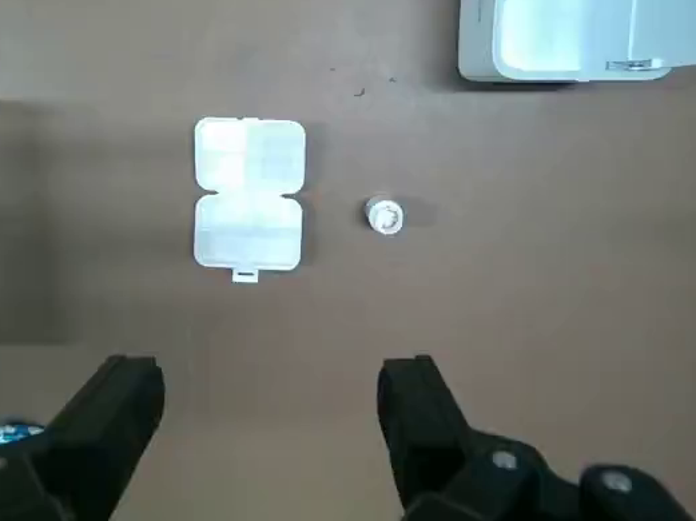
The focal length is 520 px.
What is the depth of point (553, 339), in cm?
57.9
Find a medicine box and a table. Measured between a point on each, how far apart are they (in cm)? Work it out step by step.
Medicine box: pixel (250, 194), depth ≈ 53.2 cm
Table: pixel (74, 12), depth ≈ 50.9 cm
Gap across the image ≈ 25.0 cm
Depth gap = 53.2 - 50.9 = 2.3 cm
Distance = √(gap across the image² + depth gap²) = √(25.0² + 2.3²) = 25.1 cm
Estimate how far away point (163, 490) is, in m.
0.616
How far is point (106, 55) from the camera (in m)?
0.517
